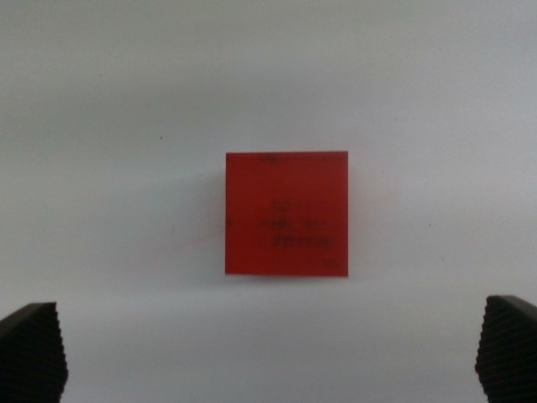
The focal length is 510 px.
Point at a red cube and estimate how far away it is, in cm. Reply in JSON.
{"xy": [288, 186], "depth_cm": 21.0}
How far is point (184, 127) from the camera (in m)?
0.26
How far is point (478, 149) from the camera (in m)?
0.25
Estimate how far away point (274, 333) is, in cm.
25.9
